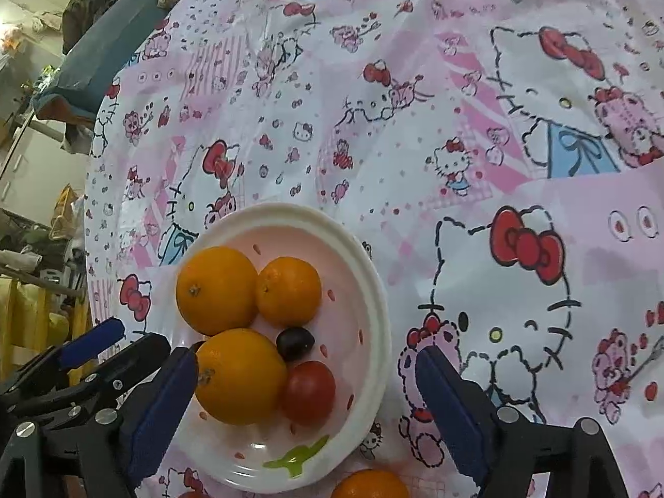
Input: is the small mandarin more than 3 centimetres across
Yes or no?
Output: yes
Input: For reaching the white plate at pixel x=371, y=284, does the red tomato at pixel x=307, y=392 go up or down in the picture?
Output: up
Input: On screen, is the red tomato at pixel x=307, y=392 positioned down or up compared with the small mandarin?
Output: down
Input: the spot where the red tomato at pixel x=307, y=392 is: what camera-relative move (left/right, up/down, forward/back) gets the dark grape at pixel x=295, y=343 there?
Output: right: 0.8 centimetres, down: 2.2 centimetres and back: 2.4 centimetres
